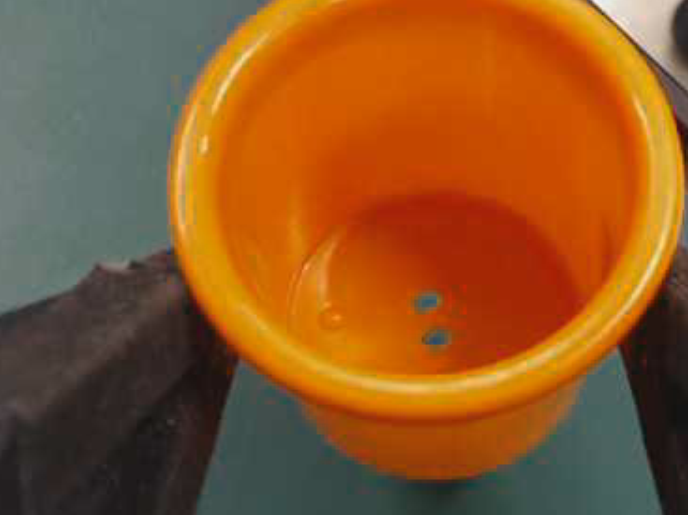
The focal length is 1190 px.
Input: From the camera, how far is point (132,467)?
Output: 137 mm
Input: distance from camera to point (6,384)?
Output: 109 mm
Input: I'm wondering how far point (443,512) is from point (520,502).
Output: 13 mm
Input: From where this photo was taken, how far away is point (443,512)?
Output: 197 mm
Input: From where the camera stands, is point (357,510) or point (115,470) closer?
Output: Point (115,470)
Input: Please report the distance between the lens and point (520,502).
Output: 197 mm
